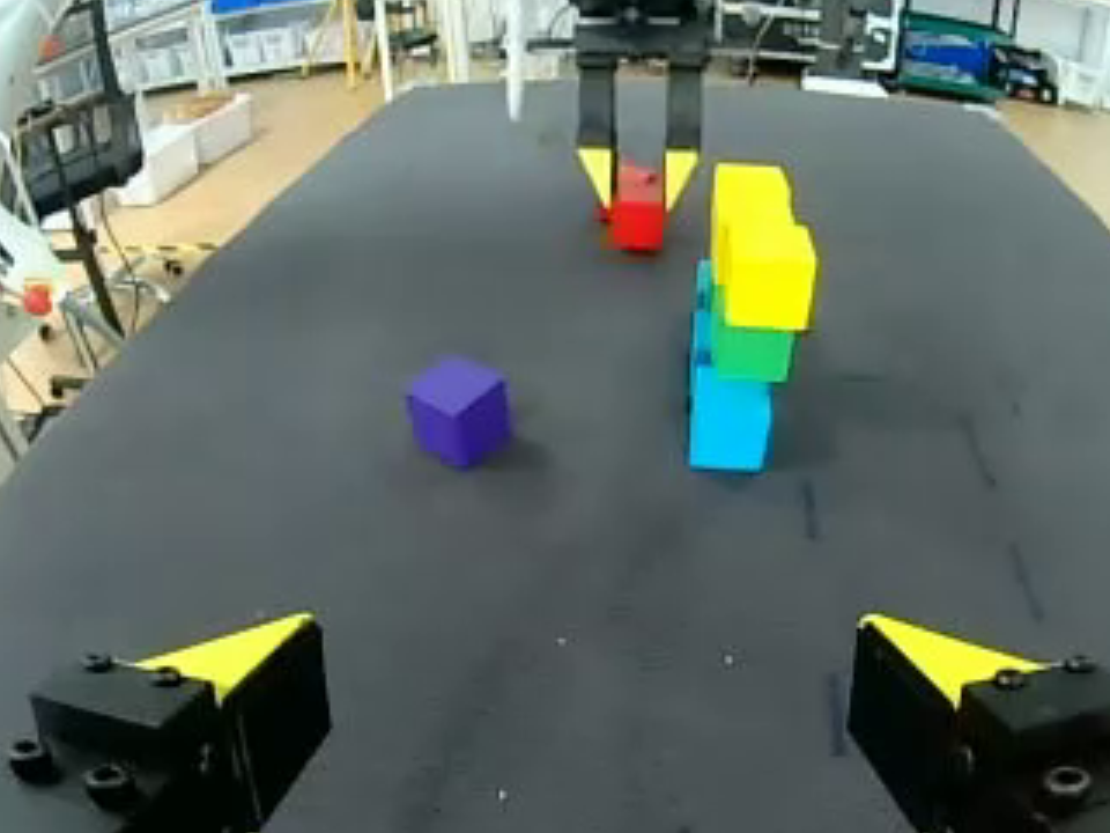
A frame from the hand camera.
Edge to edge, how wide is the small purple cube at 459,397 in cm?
4.0 centimetres.
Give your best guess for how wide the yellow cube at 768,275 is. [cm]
3.3 centimetres.
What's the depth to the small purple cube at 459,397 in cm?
28.4 centimetres.
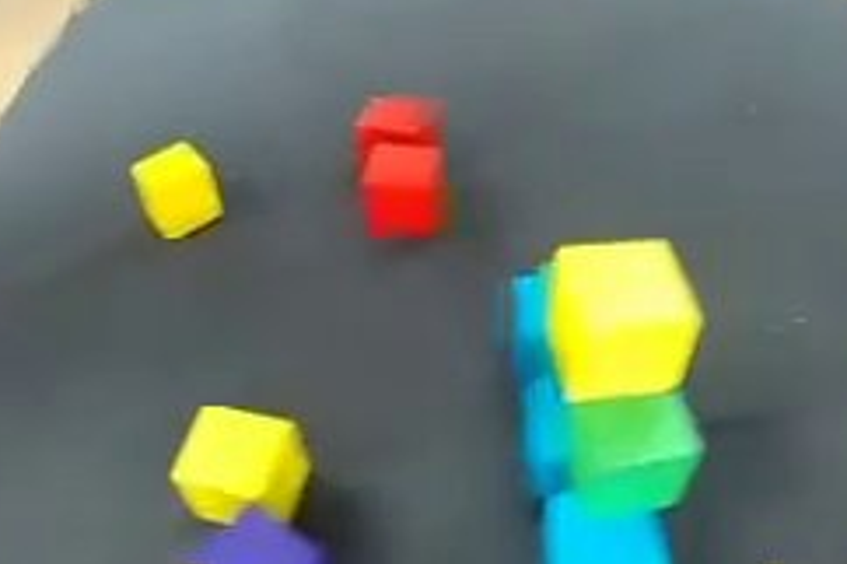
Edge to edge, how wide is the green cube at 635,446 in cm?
3.5 centimetres.
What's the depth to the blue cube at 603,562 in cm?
20.3 centimetres.
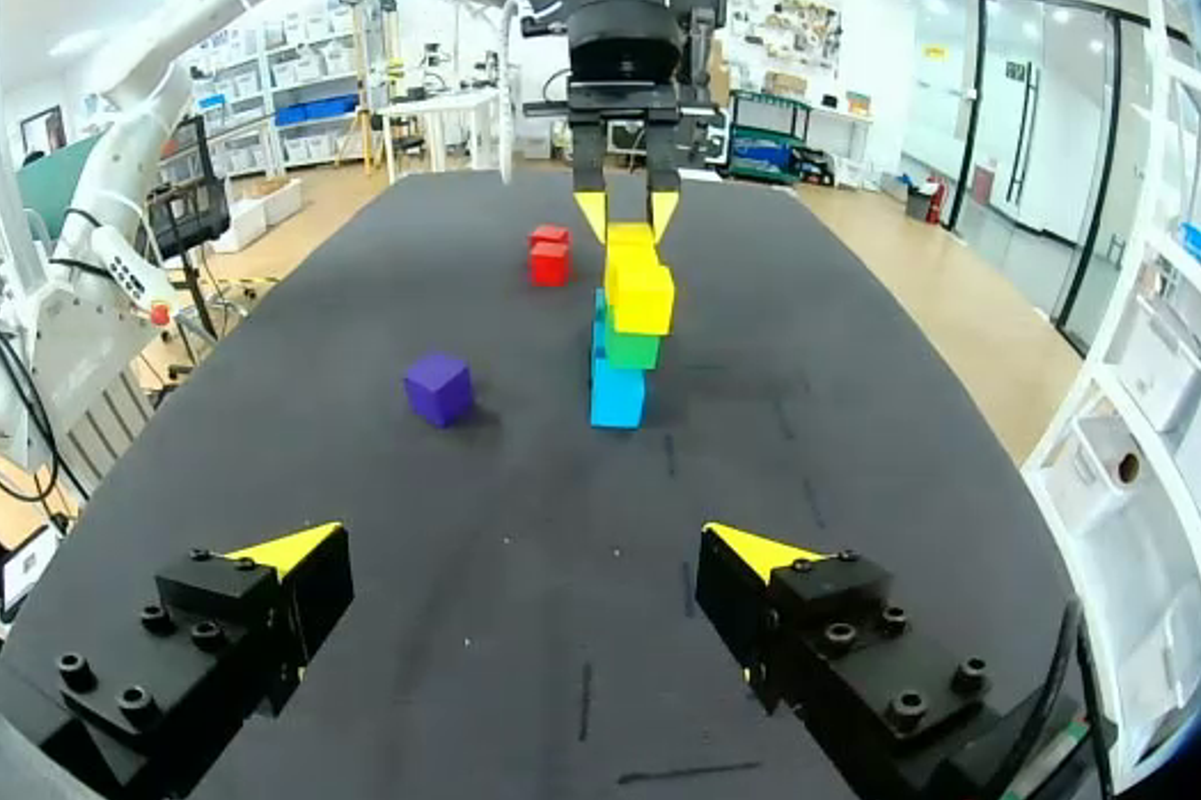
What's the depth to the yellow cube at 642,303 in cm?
25.6 centimetres.
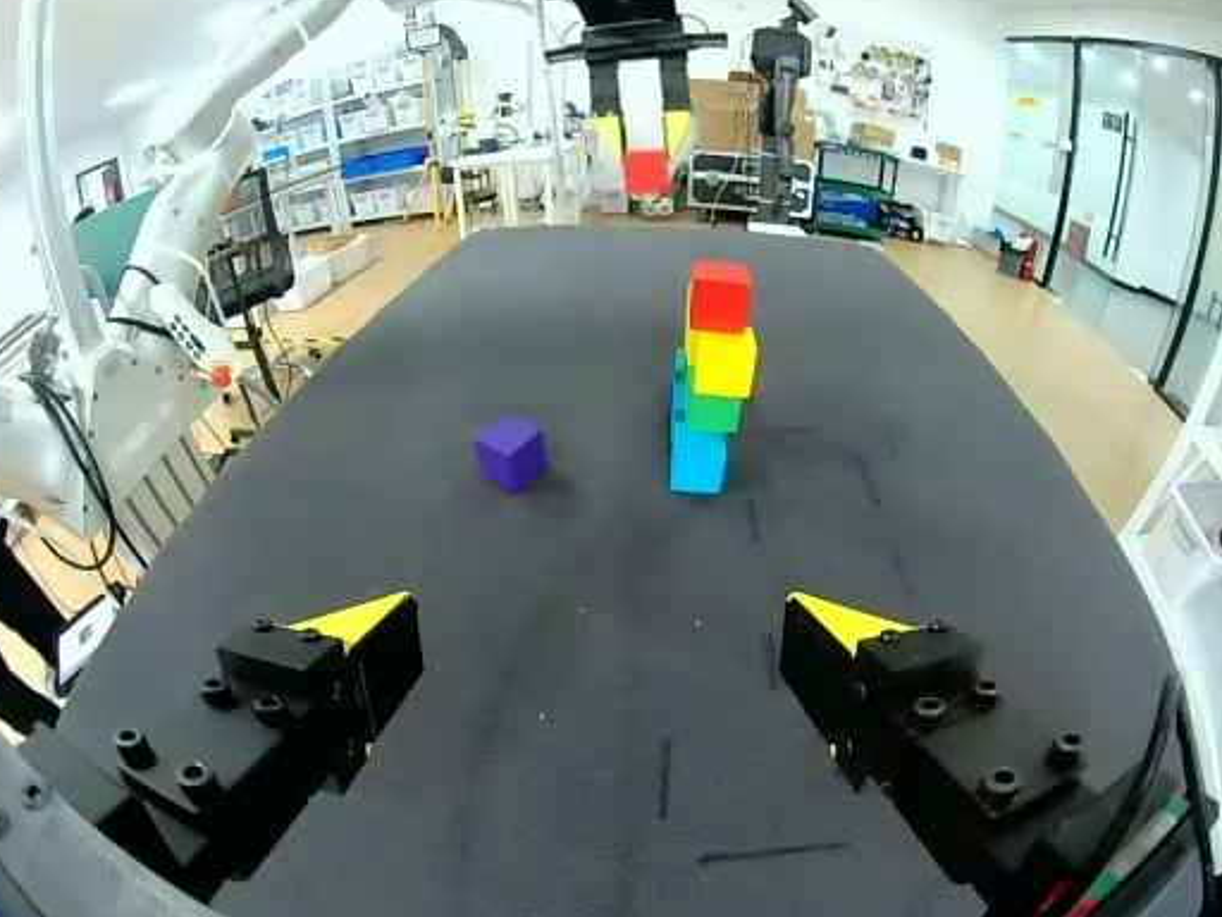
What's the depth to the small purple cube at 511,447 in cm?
28.2 centimetres.
